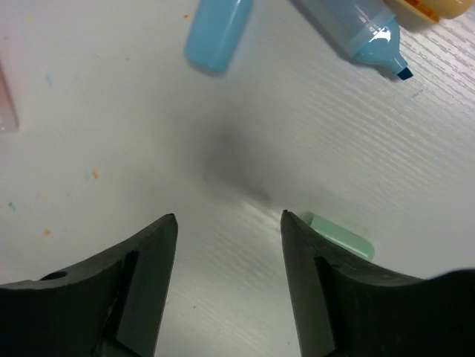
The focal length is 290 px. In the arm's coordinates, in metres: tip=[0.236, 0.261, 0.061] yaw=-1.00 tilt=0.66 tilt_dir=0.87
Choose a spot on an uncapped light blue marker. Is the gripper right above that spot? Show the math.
Uncapped light blue marker: pixel (349, 26)
Where the gripper would land: (241, 200)
Offset right in the image ≈ 0.055 m
Offset up in the image ≈ 0.089 m
Image right, in the arm's axes = (cos(yaw), sin(yaw)) = (cos(-1.00), sin(-1.00)) = (0.540, -0.841)
Image up, in the arm's axes = (-sin(yaw), cos(yaw)) = (0.841, 0.540)
Move = offset right × image right + offset up × image up = 0.055 × (0.540, -0.841) + 0.089 × (0.841, 0.540) = (0.105, 0.002) m
Goal = tip + move = (0.236, 0.261) + (0.105, 0.002) = (0.341, 0.263) m
Length of the move = √(0.105² + 0.002²) = 0.105 m
Lined up (within 0.02 m)? 0.105 ≥ 0.02, so no
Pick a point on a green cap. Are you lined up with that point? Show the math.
Green cap: pixel (341, 236)
Where the gripper would land: (241, 200)
Offset right in the image ≈ 0.058 m
Offset up in the image ≈ -0.018 m
Image right, in the arm's axes = (cos(yaw), sin(yaw)) = (cos(-1.00), sin(-1.00)) = (0.540, -0.841)
Image up, in the arm's axes = (-sin(yaw), cos(yaw)) = (0.841, 0.540)
Move = offset right × image right + offset up × image up = 0.058 × (0.540, -0.841) + (-0.018) × (0.841, 0.540) = (0.016, -0.058) m
Goal = tip + move = (0.236, 0.261) + (0.016, -0.058) = (0.252, 0.203) m
Length of the move = √(0.016² + (-0.058)²) = 0.060 m
Lined up (within 0.02 m)? 0.060 ≥ 0.02, so no
